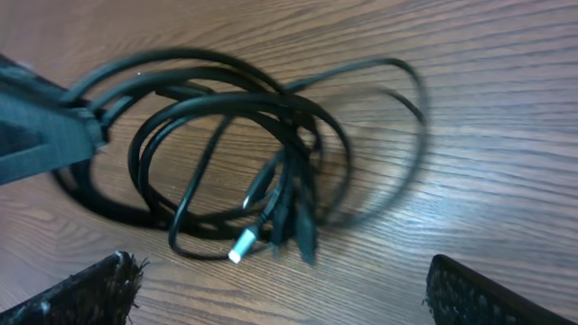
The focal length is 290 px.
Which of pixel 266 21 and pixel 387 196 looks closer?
pixel 387 196

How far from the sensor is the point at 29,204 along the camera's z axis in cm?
48.8

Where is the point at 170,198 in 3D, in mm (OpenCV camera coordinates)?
(-132, 42, 333)

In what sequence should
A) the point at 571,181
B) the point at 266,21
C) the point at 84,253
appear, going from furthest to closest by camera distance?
the point at 84,253 → the point at 266,21 → the point at 571,181

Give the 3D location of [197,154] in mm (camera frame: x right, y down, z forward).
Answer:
(-99, -7, 327)

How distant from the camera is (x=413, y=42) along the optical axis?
0.239m

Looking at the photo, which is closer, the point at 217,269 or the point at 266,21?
the point at 217,269

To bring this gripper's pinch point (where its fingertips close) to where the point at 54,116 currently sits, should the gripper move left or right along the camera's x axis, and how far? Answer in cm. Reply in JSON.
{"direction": "left", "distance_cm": 7.8}

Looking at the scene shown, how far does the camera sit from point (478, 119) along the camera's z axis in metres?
0.206

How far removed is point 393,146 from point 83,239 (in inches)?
16.38

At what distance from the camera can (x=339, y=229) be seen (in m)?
0.236

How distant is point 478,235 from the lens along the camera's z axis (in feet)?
0.631

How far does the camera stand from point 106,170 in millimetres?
405

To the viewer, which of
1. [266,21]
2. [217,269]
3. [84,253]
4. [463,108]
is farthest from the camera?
[84,253]

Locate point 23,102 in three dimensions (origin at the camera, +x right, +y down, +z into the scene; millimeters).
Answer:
(-85, -19, 94)

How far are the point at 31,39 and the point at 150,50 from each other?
1.466 ft

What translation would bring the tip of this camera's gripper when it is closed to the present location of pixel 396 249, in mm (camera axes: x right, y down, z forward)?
(81, 30, 119)

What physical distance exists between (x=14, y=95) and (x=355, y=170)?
208 millimetres

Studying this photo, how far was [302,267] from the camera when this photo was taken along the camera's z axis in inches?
9.63

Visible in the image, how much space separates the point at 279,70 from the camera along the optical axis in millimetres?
297

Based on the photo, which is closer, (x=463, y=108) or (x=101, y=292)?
(x=101, y=292)

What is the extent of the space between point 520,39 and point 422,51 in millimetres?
63

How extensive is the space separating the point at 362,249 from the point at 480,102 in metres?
0.137

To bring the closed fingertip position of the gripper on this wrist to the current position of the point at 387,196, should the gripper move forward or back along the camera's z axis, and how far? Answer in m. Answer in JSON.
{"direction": "forward", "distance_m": 0.129}

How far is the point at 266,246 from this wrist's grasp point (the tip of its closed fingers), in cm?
17.6

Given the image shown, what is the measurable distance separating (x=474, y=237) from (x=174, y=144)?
1.014 feet

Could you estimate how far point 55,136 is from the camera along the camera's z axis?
100 mm
